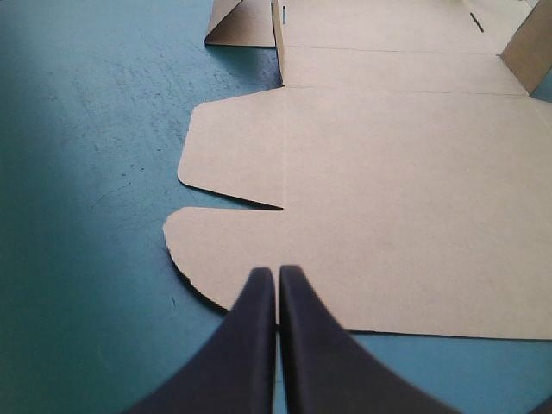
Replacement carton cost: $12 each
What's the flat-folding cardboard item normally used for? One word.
Packaging

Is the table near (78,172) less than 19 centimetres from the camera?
No.

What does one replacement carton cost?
$12 each

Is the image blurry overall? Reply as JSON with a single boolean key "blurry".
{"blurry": false}

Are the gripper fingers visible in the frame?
Yes, two dark fingers are visible at the bottom edge.

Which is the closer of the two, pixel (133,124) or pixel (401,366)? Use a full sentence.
Depth-wise, of pixel (133,124) and pixel (401,366), the nearer is pixel (401,366).

